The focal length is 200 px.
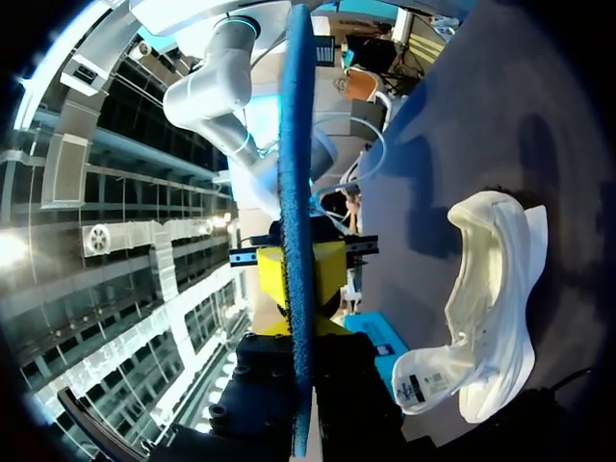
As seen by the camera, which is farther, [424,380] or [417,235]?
[417,235]

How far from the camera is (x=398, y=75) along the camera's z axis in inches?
54.07

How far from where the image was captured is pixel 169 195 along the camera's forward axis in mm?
4764

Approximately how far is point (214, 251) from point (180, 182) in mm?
2666

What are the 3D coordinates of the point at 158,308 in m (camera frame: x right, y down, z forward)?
(-3.225, 1.579, 3.379)

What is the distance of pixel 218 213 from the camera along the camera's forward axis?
264.99 inches

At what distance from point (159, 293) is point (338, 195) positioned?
15.183 feet

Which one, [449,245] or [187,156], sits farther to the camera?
[187,156]

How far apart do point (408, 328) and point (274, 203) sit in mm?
454

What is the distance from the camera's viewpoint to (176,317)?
3.920 metres

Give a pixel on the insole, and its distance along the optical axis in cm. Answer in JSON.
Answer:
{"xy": [296, 144], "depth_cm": 5.5}

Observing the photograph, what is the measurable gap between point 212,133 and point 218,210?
23.171 ft

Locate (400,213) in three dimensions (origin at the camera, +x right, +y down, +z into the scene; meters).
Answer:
(0.265, -0.064, 0.526)

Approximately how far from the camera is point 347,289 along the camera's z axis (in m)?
1.718

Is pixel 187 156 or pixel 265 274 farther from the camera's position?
pixel 187 156

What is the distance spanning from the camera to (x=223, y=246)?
23.309 ft

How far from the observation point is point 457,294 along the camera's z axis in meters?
0.165

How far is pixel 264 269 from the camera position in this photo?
114mm
